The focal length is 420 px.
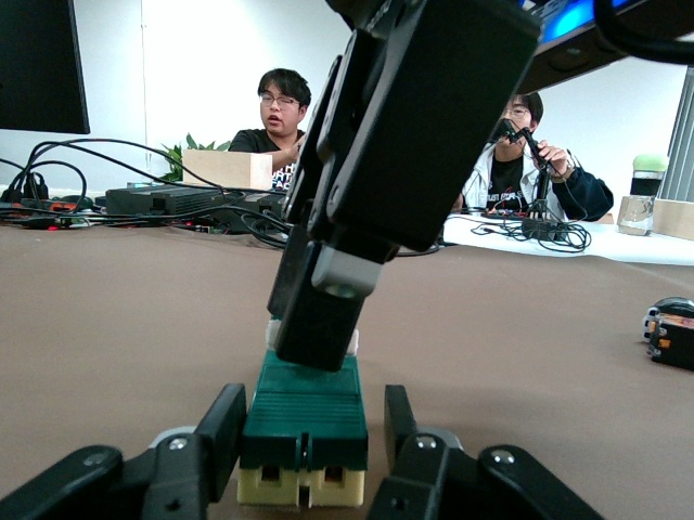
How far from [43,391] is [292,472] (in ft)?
0.49

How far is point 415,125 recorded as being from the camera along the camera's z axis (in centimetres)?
11.8

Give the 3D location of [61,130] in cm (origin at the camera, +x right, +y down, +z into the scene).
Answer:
(-52.5, -24.4, 75.6)

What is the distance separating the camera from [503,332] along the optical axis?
332mm

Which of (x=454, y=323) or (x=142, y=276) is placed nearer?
(x=454, y=323)

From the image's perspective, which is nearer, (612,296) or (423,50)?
(423,50)

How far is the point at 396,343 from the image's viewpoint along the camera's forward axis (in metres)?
0.30

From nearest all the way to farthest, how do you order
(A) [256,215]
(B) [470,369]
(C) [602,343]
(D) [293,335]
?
(D) [293,335], (B) [470,369], (C) [602,343], (A) [256,215]

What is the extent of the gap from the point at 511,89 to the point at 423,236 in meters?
0.05

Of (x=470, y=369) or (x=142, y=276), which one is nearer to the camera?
(x=470, y=369)

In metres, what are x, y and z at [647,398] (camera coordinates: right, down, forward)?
(0.173, 0.078, 0.242)

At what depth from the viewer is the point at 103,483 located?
0.329 feet

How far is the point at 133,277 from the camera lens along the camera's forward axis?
406mm

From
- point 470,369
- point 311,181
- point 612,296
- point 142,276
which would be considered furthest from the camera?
point 612,296

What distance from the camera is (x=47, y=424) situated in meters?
0.18

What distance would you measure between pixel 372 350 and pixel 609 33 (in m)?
0.21

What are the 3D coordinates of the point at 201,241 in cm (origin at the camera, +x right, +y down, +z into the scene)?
(-21.1, -3.4, 59.4)

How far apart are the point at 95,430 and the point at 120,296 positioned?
0.636 ft

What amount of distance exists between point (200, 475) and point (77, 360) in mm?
190

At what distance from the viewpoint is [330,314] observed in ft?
0.52

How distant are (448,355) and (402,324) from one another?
0.06 m

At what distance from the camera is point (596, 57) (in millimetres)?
169

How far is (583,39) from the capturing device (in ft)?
0.53
